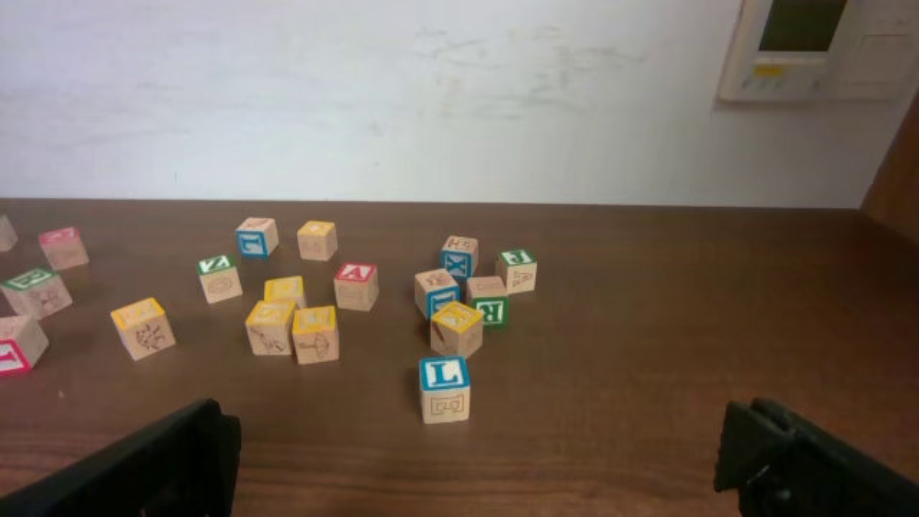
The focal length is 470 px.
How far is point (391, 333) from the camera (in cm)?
38.8
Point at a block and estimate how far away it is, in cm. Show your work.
Position in the image: (141, 323)
Edge pixels: (133, 304), (153, 352)
Size in pixels = sqrt((153 - 133)**2 + (352 - 304)**2) = 52 px
Physical size ~ 4.0 cm
Depth = focal length * physical size / size in pixels = 470 * 4.0 / 52 = 36.2 cm
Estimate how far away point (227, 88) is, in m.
0.559
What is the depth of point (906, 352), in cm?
37.9
